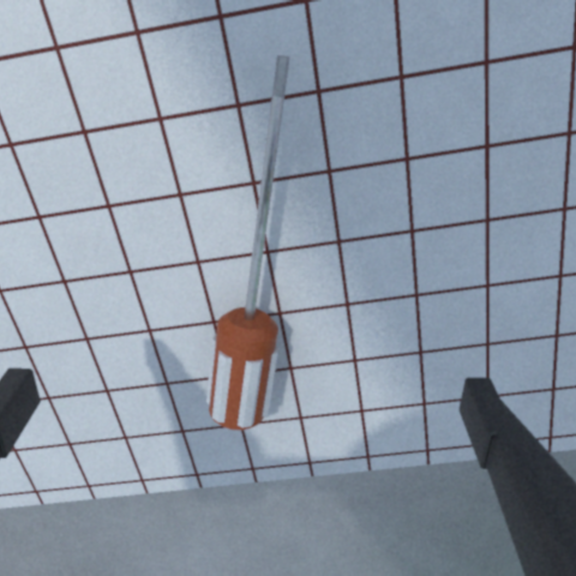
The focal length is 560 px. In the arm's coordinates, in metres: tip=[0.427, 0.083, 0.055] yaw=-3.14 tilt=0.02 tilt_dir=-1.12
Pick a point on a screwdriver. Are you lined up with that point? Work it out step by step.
Screwdriver: pixel (250, 327)
Where the gripper would land: (262, 289)
Offset right in the picture ≈ -0.003 m
Offset up in the picture ≈ -0.005 m
Picture right, in the arm's axes = (cos(yaw), sin(yaw)) = (cos(-3.14), sin(-3.14)) = (-1.000, -0.002)
Picture up, in the arm's axes = (-sin(yaw), cos(yaw)) = (0.002, -1.000)
Move = offset right × picture right + offset up × picture up = -0.003 × (-1.000, -0.002) + (-0.005) × (0.002, -1.000) = (0.003, 0.005) m
New position = tip + move = (0.427, 0.083) + (0.003, 0.005) = (0.430, 0.088) m
Distance to move = √(0.003² + 0.005²) = 0.006 m
Lined up (within 0.02 m)? 0.006 < 0.02, so yes
